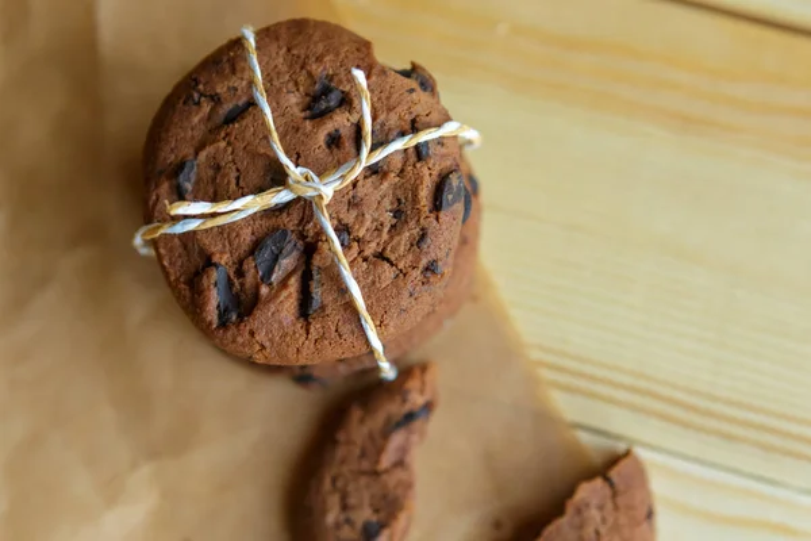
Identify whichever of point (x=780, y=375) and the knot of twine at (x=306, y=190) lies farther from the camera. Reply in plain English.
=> Between point (x=780, y=375) and the knot of twine at (x=306, y=190), the greater distance from the camera belongs to point (x=780, y=375).
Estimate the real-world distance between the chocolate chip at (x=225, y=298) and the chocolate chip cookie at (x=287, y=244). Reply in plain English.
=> The actual distance between the chocolate chip at (x=225, y=298) and the chocolate chip cookie at (x=287, y=244) is close to 1.6cm.
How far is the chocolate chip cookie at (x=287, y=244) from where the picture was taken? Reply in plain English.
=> The chocolate chip cookie at (x=287, y=244) has a depth from the camera of 21.2cm.
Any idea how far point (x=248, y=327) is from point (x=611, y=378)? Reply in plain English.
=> Measured in 3D, the distance from point (x=248, y=327) to point (x=611, y=378) is 9.6cm.
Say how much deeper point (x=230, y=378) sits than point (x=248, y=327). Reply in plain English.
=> Measured from the camera, point (x=230, y=378) sits behind point (x=248, y=327) by 4.6cm.
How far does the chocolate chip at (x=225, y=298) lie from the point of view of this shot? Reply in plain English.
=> Seen from the camera, the chocolate chip at (x=225, y=298) lies at a depth of 21.5cm.
